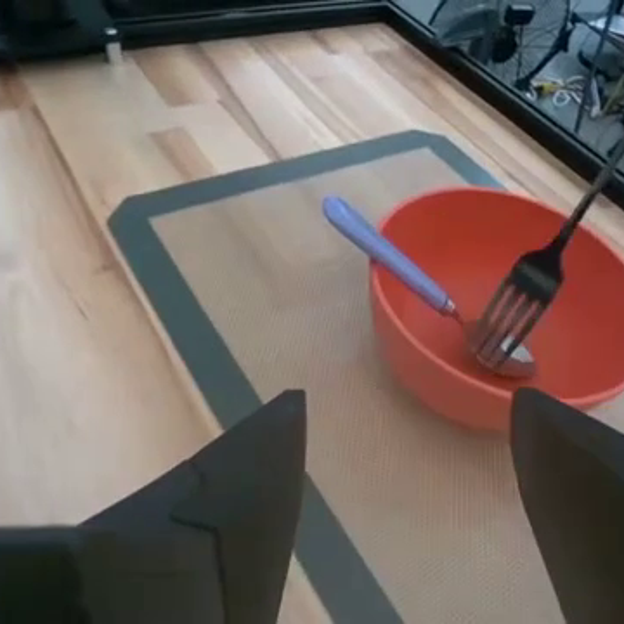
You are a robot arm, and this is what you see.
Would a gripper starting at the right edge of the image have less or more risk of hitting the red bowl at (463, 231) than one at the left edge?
more
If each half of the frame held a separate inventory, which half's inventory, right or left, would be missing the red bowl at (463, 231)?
left
